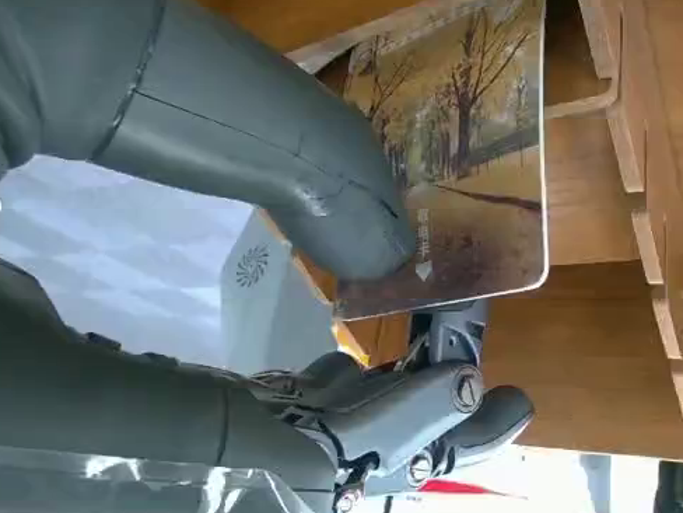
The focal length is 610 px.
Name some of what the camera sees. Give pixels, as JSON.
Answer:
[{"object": "card", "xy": [463, 156]}]

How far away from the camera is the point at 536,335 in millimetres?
220

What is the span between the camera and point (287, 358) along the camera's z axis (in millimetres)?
1171

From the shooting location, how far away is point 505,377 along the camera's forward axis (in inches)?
8.60

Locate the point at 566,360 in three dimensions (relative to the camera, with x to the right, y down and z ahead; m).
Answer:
(0.080, 0.037, 0.207)

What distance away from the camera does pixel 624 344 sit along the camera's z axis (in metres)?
0.20

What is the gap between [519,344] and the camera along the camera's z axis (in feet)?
0.73

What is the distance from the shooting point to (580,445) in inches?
7.45

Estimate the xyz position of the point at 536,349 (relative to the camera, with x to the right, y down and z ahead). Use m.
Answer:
(0.072, 0.034, 0.217)

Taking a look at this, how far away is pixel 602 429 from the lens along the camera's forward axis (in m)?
0.19

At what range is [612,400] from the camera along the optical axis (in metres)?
0.19
